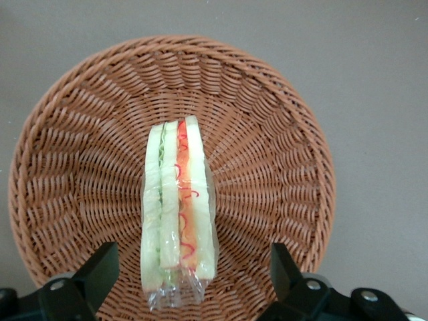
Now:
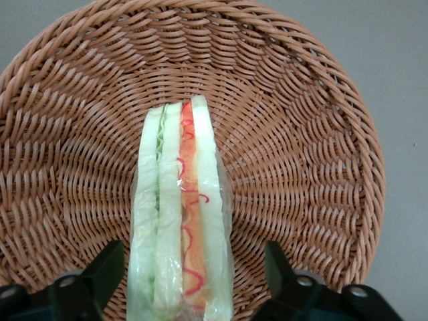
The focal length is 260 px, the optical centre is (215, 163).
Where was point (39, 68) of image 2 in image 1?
[68, 96]
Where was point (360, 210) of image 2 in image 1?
[317, 205]
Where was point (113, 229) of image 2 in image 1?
[121, 223]
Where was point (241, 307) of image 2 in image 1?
[227, 287]
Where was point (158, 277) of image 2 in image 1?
[163, 246]
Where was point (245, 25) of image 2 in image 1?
[226, 63]
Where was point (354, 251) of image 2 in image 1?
[313, 236]
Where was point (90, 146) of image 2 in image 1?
[103, 155]
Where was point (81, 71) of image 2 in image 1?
[99, 96]
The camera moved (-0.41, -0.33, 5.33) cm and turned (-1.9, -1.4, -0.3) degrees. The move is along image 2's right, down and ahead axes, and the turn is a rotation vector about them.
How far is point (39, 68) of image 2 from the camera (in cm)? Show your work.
Match in image 1: (68, 96)
Lens distortion: small
Without the rotation = (68, 96) rotated by (1.9, 1.4, 0.3) degrees = (75, 87)
Disparity in x = 75 - 39 = 36 px
Pixels from centre = 75 - 215 = -140 px
Depth = (focal length * move right - pixels from centre * move ahead) / disparity = (260 * (-0.41) - (-140) * 5.33) / 36 = (-106.6 - (-746.2)) / 36 = 639.6 / 36 = 17.8 cm
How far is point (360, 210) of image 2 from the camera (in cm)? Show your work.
Match in image 1: (317, 205)
Lens distortion: small
Without the rotation = (317, 205) rotated by (1.9, 1.4, 0.3) degrees = (324, 197)
Disparity in x = 324 - 360 = -36 px
Pixels from centre = 324 - 215 = 109 px
Depth = (focal length * move right - pixels from centre * move ahead) / disparity = (260 * (-0.41) - 109 * 5.33) / (-36) = (-106.6 - 580.97) / (-36) = -687.57 / (-36) = 19.1 cm
